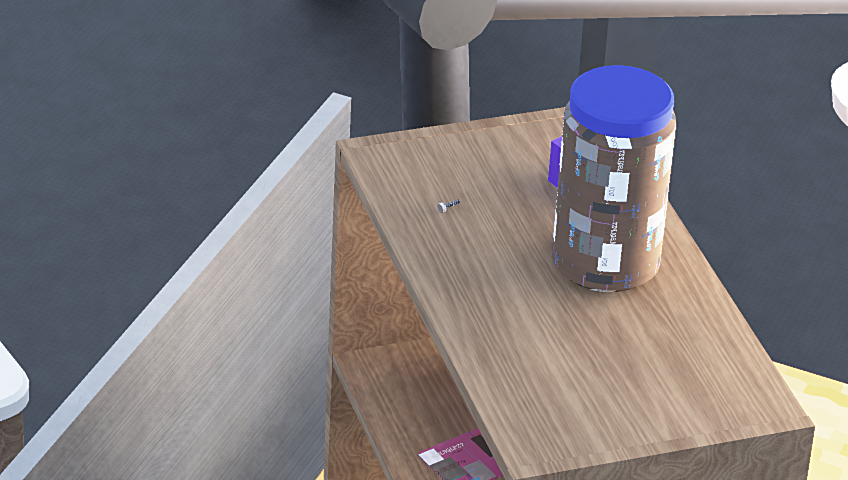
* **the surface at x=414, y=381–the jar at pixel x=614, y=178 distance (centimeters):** 35
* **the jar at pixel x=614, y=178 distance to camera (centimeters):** 219
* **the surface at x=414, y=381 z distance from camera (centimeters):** 247
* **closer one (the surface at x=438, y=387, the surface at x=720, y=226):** surface at x=438, y=387
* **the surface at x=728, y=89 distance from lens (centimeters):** 491
